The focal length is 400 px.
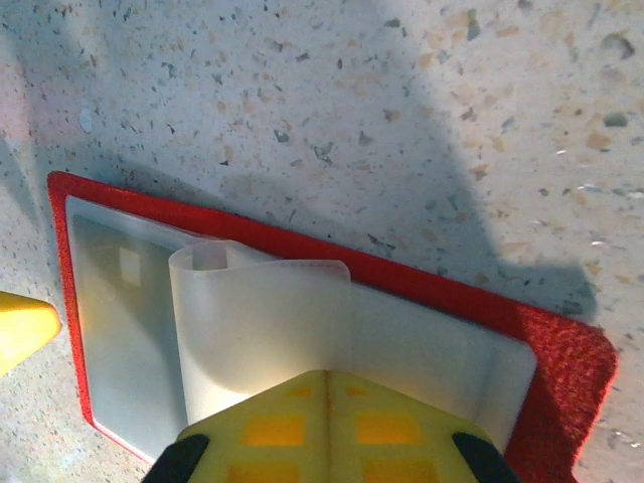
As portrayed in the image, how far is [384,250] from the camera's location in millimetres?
85

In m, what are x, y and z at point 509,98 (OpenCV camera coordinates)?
(0.032, -0.025, 0.066)

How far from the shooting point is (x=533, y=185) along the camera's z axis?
68 millimetres

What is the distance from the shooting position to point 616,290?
0.065 metres

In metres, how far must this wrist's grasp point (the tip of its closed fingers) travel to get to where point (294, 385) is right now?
0.015

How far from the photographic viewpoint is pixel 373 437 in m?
0.069

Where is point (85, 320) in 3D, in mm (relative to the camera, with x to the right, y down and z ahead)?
(-84, 26, 138)

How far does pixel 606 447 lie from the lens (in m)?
0.072

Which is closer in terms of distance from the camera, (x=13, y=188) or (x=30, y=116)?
(x=30, y=116)

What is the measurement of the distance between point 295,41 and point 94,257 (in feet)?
0.301

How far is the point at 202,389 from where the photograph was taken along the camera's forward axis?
0.103 metres

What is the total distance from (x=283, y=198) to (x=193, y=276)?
0.093ft

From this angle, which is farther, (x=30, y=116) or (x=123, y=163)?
(x=30, y=116)

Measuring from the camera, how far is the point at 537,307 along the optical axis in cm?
7.2

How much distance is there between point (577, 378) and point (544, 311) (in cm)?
1.3

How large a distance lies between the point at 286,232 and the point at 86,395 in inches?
4.80

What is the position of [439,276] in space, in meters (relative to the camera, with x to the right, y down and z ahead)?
(0.024, 0.006, 0.080)

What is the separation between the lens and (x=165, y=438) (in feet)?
0.428

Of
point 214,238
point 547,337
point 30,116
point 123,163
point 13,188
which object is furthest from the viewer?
point 13,188

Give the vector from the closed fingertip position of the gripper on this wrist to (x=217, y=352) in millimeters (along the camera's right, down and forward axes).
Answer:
(-27, -8, 4)

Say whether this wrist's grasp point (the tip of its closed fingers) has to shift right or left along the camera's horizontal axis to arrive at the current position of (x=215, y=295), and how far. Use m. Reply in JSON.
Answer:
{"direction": "left", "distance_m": 0.027}

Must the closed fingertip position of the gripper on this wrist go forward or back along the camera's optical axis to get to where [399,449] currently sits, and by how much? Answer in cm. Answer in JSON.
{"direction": "back", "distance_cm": 3.4}

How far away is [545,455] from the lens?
7.5 centimetres

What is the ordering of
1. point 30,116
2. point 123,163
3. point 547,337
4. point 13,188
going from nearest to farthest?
point 547,337 → point 123,163 → point 30,116 → point 13,188

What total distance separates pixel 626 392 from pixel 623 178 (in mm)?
37

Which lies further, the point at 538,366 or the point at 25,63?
the point at 25,63
